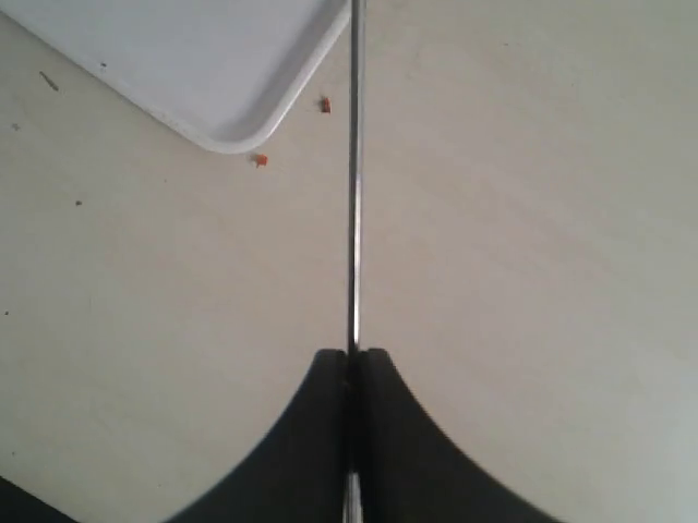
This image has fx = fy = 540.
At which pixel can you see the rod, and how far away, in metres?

column 353, row 163, 0.30 meters

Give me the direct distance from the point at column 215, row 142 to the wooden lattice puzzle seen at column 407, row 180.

No wooden lattice puzzle in view, so I can't say.

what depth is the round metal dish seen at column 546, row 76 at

This image doesn't seem to have a round metal dish in it.

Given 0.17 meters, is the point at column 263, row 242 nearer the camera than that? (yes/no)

no

